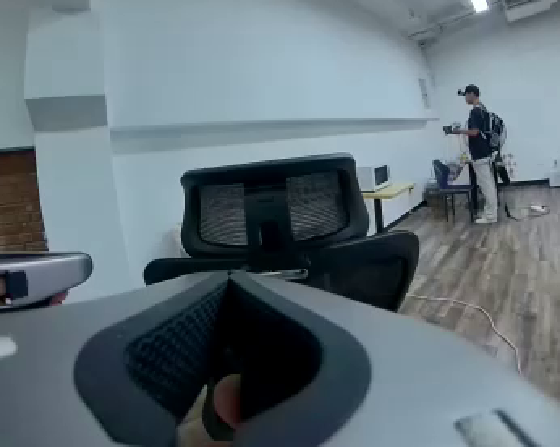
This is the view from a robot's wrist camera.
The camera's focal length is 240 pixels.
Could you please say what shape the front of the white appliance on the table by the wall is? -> Roughly rectangular
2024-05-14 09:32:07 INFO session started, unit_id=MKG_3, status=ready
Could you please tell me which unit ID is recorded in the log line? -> The unit ID recorded is MKG_3.
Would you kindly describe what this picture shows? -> A wide view of a room with pale walls and a wood-look floor, showing part of a grey device up close, an office chair behind it, and a person standing in the background.
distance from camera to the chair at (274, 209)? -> 342 millimetres
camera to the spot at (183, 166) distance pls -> 1615 millimetres
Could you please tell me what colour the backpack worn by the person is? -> Black
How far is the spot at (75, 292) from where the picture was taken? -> 1133 millimetres
